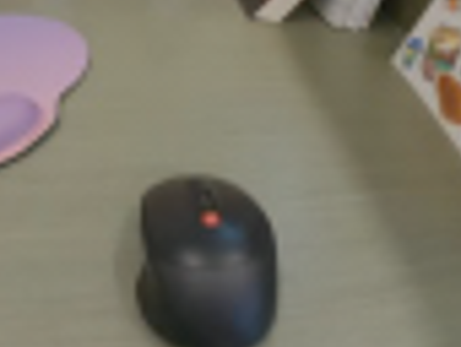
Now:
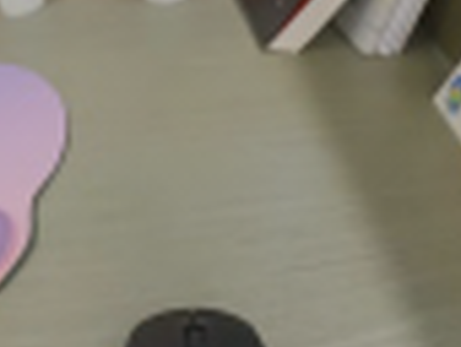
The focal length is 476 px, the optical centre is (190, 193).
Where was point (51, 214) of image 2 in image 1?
[73, 111]
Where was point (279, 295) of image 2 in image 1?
[256, 167]
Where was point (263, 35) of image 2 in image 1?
[250, 7]
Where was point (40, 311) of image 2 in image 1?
[61, 169]
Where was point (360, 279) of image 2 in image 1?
[324, 163]
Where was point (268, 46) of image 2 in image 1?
[254, 14]
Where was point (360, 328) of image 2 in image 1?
[324, 194]
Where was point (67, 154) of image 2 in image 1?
[88, 74]
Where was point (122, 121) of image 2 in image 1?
[133, 56]
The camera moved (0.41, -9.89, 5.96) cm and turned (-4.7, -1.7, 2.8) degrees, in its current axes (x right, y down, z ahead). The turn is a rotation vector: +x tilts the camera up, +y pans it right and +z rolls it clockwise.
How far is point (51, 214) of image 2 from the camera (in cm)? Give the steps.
Same point in image 1: (73, 111)
Lens distortion: too large to triangulate
Depth ~ 28.0 cm
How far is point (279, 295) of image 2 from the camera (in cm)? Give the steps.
Same point in image 1: (256, 167)
Lens distortion: small
Without the rotation = (256, 167) rotated by (4.7, 1.7, -2.8) degrees = (269, 124)
Parallax in y = 124 - 295 = -171 px
Pixels from centre = 124 - 193 = -69 px
Depth = (focal length * move down - pixels from centre * move ahead) / parallax = (476 * (-9.89) - (-69) * 5.96) / (-171) = (-4707.64 - (-411.24)) / (-171) = -4296.4 / (-171) = 25.1 cm
